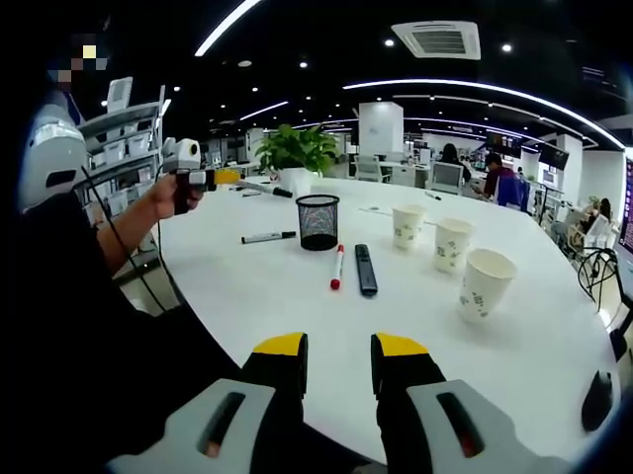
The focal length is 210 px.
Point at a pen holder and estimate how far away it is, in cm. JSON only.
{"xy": [317, 207], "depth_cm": 38.5}
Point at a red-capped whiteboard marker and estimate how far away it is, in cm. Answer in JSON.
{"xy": [334, 283], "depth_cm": 30.2}
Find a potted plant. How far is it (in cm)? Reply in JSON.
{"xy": [295, 153], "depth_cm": 79.0}
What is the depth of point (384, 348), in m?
0.092
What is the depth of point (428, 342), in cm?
20.0
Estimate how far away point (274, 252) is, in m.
0.421
